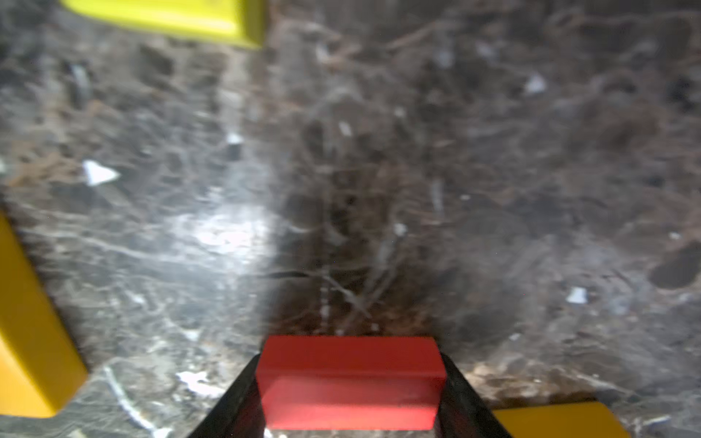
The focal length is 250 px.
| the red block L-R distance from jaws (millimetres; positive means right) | -5 |
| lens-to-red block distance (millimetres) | 79 |
